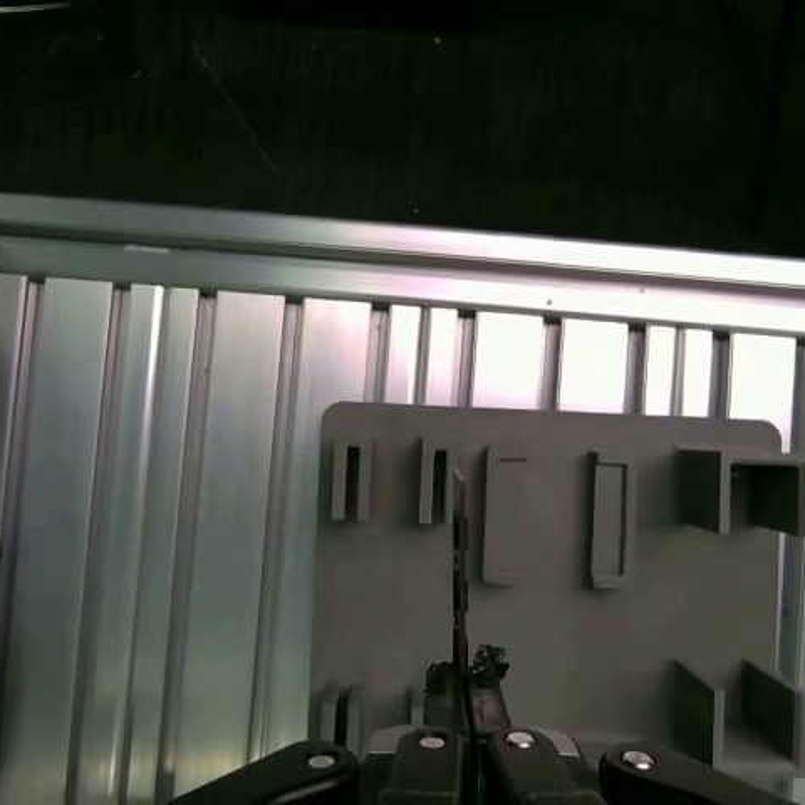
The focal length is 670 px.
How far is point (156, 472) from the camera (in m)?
0.298
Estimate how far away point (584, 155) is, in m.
1.087
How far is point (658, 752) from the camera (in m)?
0.106
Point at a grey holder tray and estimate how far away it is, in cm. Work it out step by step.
Location: (626, 545)
Opposite edges: (315, 580), (778, 601)
Size in the image = √((778 - 315)² + (601 - 580)²) = 463 px
True size ≈ 20.7 cm
Distance = focal length · true size / size in the image = 670 · 20.7 / 463 = 30.0 cm
